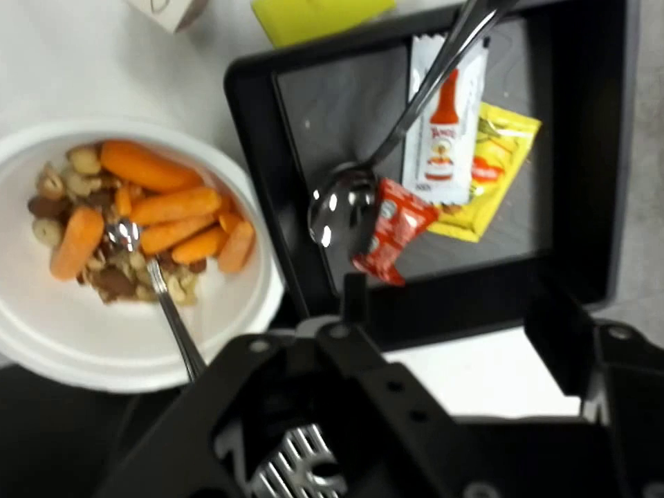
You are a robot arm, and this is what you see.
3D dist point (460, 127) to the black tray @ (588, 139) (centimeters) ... 6.2
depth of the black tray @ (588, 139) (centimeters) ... 24.3
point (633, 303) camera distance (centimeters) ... 135.0
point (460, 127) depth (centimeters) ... 25.4
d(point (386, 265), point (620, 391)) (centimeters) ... 19.4
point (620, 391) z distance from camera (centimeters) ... 9.2
